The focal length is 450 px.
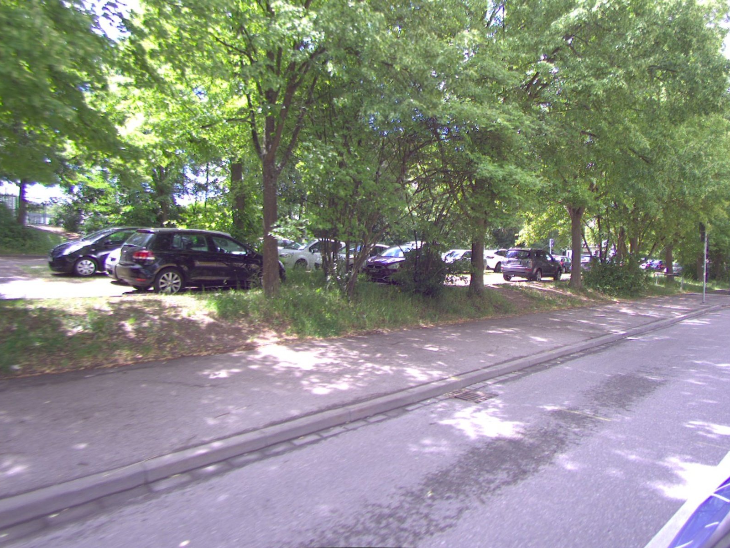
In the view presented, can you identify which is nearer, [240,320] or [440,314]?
[240,320]

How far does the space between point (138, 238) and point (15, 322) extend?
4454 millimetres

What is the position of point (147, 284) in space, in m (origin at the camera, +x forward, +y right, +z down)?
(9.89, -4.77, 0.22)

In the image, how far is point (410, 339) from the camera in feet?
27.2

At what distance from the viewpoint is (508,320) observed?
38.0 feet

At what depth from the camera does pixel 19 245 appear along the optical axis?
21.6 metres

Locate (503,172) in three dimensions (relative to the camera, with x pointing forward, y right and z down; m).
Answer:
(7.97, 2.43, -1.71)

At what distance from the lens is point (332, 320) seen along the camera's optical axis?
877 cm

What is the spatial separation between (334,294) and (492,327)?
3.60 meters

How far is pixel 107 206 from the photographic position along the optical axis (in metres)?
27.7

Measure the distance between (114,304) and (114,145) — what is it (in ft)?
8.70

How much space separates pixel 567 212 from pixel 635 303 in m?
8.12

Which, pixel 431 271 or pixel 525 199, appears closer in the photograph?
pixel 525 199

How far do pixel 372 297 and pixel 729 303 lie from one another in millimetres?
19267

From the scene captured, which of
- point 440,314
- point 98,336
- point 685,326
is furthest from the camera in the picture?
point 685,326

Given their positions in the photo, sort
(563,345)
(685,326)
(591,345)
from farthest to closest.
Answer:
(685,326) > (591,345) > (563,345)

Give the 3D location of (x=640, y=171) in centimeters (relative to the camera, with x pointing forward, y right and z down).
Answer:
(1241, 752, -269)

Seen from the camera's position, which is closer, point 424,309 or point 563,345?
point 563,345

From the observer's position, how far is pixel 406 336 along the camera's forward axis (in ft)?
28.1

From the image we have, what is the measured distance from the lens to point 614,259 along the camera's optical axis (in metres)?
22.6

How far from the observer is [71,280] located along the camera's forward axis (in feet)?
39.8

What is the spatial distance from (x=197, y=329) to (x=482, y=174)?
17.7 ft

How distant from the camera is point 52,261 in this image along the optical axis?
42.6 ft
